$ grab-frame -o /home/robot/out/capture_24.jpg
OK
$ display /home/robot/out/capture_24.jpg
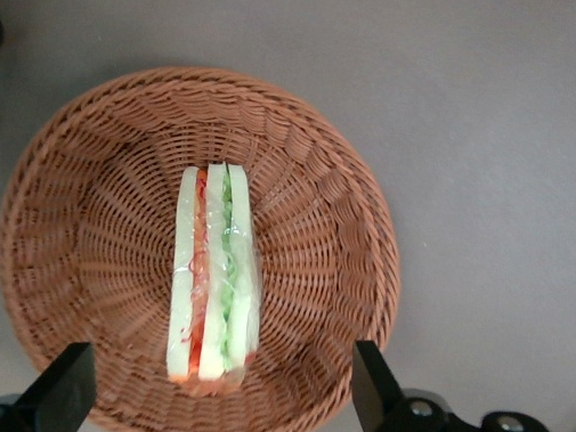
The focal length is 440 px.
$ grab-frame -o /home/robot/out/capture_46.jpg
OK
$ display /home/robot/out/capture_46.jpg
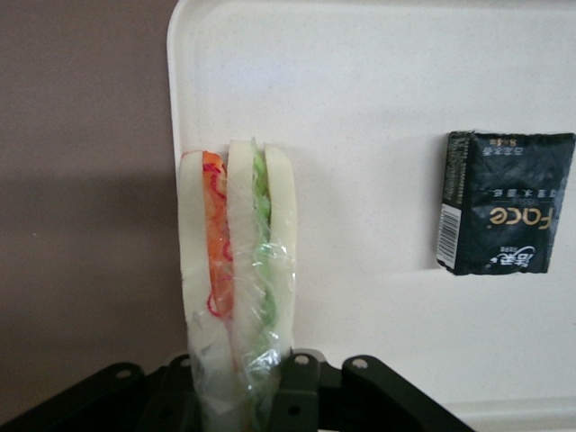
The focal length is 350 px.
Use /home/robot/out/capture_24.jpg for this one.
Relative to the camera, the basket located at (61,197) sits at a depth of 33.4 cm.
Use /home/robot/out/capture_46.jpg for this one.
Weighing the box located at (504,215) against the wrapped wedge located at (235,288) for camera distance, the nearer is the wrapped wedge.
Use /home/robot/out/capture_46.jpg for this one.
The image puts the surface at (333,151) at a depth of 18.9 cm.
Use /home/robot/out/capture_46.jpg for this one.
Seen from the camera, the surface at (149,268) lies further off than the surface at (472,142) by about 3.9 cm.
